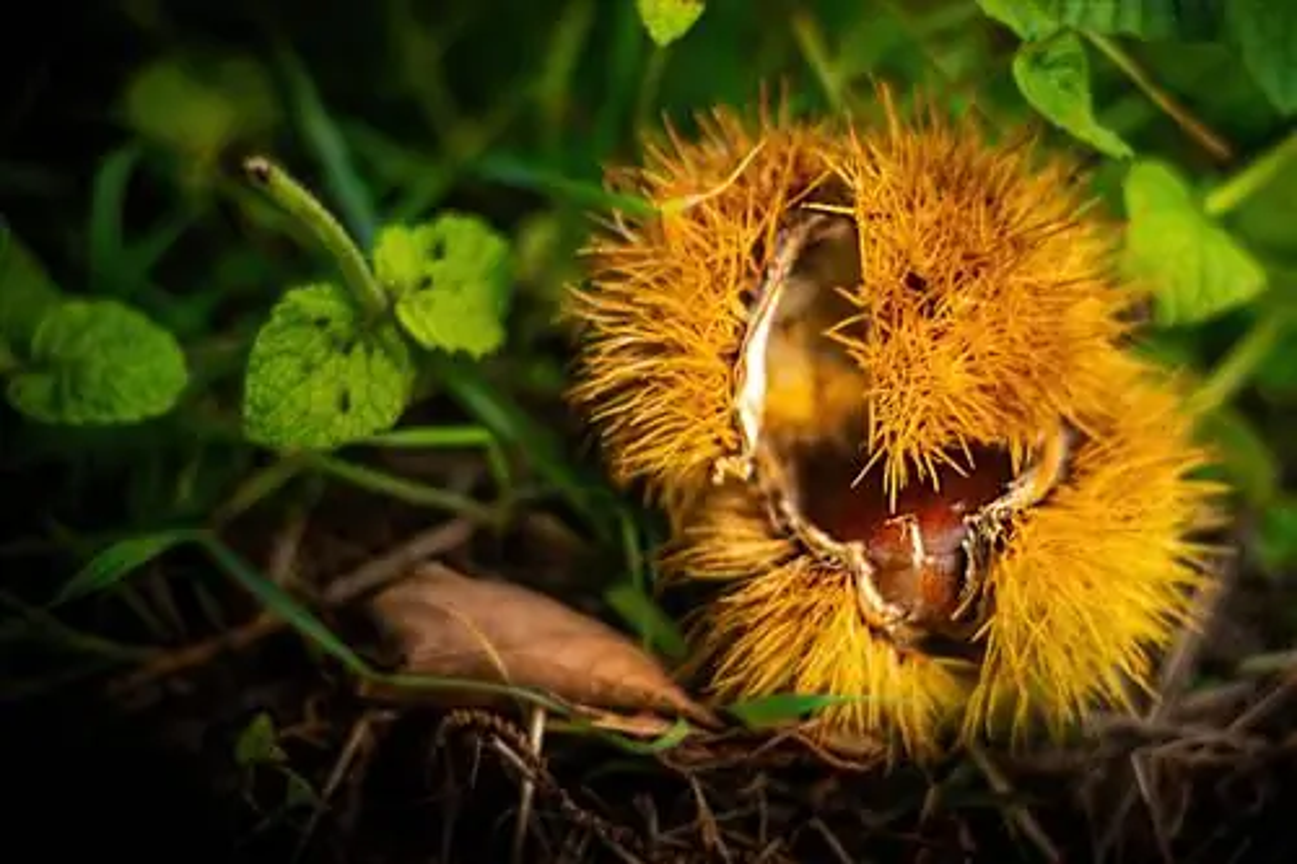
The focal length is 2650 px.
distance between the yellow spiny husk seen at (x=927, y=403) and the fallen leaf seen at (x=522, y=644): 5.1 centimetres.
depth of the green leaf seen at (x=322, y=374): 26.8 centimetres.
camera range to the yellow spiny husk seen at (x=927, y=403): 25.6 centimetres.
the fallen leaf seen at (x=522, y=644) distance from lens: 27.5 centimetres.
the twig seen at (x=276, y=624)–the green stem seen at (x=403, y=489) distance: 2.0 centimetres.
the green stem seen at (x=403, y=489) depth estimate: 29.0 centimetres.
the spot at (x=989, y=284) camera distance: 25.5 centimetres.
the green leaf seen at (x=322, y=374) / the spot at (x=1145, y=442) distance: 8.3 centimetres.
